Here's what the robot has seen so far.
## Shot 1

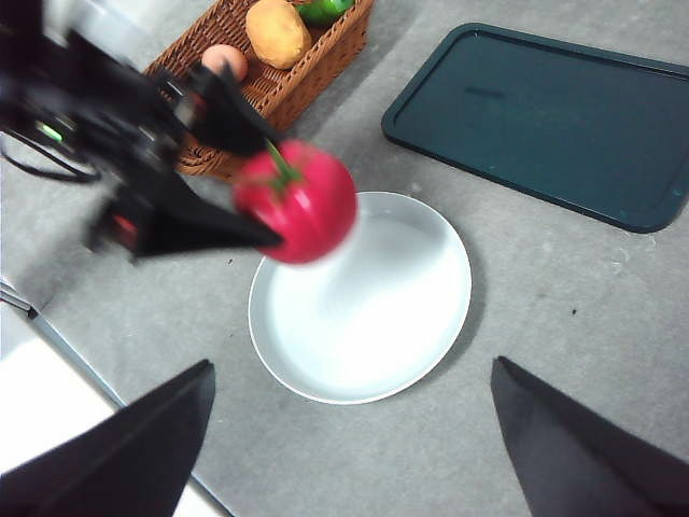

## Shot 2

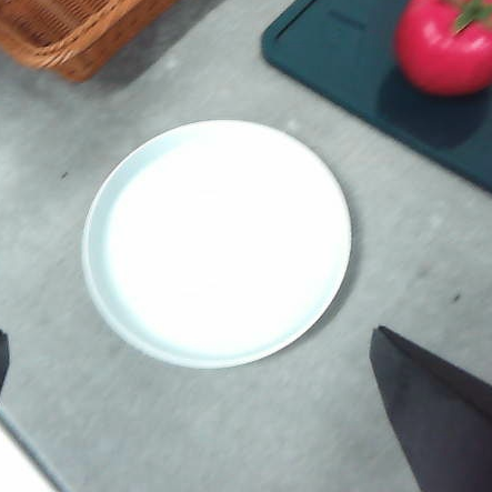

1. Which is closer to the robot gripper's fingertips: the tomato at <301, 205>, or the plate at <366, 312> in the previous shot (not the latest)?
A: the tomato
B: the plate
A
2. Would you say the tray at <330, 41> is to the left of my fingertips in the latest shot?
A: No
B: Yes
A
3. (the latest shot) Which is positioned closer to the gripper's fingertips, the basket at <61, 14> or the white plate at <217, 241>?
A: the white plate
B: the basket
A
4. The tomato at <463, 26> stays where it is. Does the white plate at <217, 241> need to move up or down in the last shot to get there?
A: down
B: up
B
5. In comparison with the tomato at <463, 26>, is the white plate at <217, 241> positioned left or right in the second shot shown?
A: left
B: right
A
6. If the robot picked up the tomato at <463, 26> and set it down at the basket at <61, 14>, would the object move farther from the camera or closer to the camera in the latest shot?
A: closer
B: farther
B
